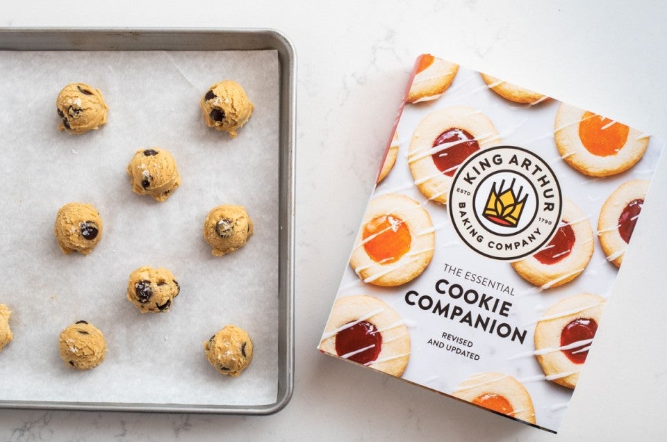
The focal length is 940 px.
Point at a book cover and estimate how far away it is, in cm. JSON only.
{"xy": [490, 244], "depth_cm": 76.7}
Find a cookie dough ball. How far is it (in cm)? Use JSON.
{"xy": [226, 107], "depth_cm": 78.3}
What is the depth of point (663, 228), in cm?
83.1
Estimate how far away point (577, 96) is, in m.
0.829
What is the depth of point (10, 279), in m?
0.812
